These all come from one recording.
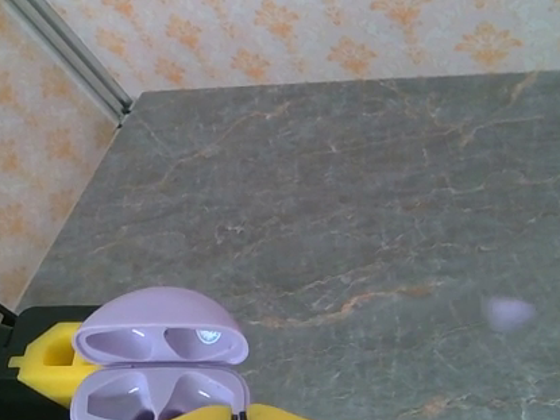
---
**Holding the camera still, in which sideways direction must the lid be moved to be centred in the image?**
right

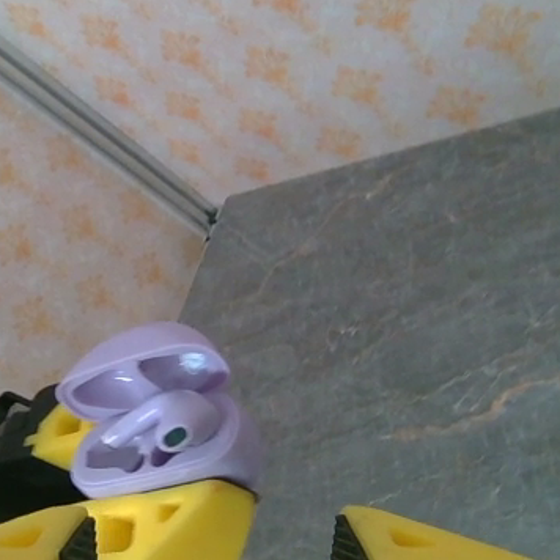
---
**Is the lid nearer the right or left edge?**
left

